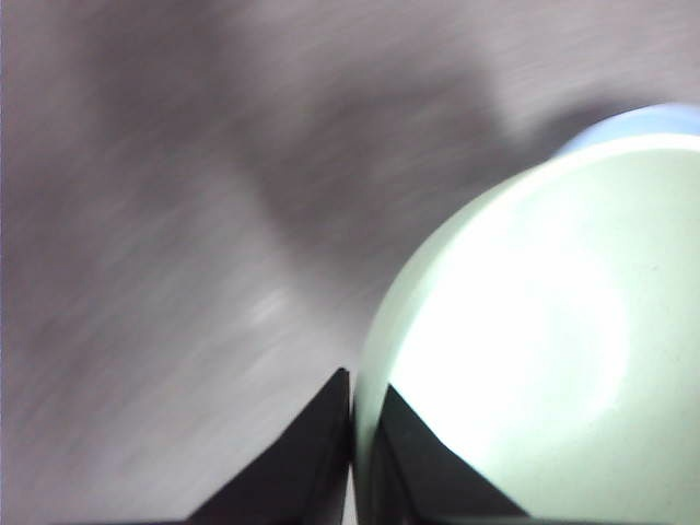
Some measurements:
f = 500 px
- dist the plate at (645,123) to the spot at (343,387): 24.7 centimeters
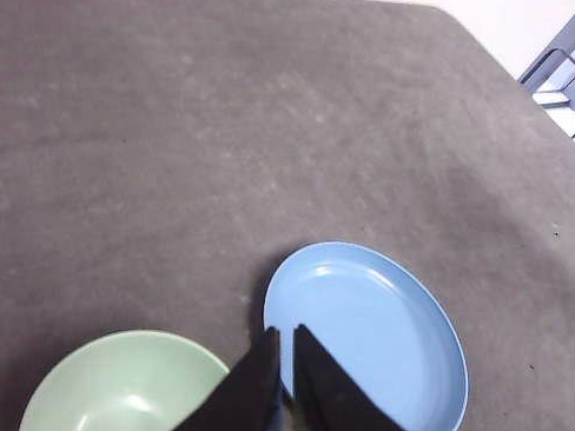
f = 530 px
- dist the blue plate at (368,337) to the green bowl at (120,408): 22.2 centimeters
